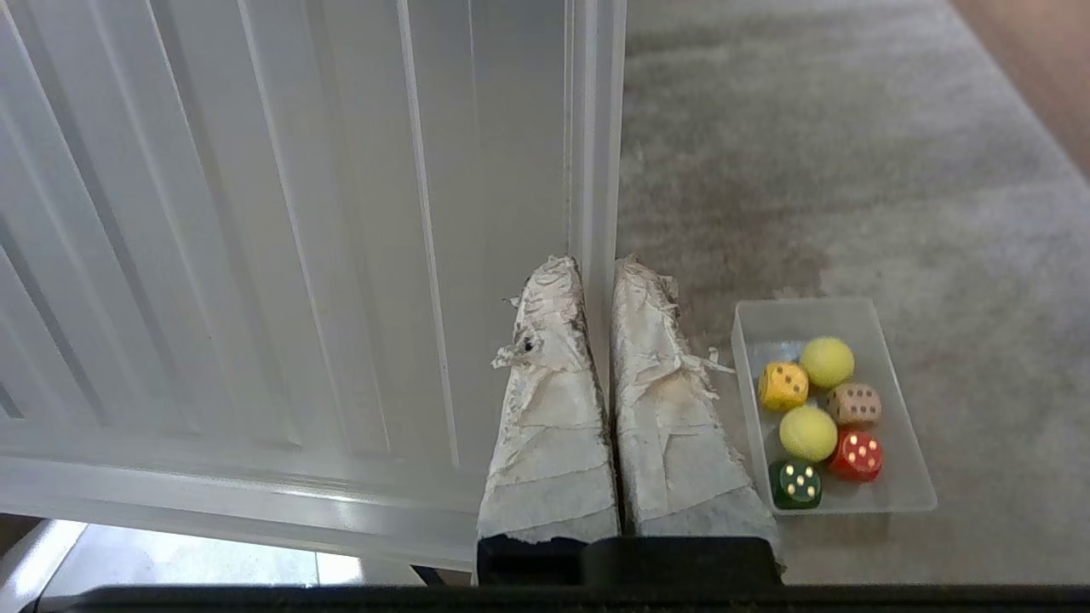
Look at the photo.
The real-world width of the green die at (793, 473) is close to 5.6 centimeters.
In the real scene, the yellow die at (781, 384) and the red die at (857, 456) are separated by 11.6 centimeters, point to point.
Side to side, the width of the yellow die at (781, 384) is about 5.9 centimeters.
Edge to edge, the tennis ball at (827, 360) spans 6.1 centimeters.
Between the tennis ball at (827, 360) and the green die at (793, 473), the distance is 15.4 centimeters.
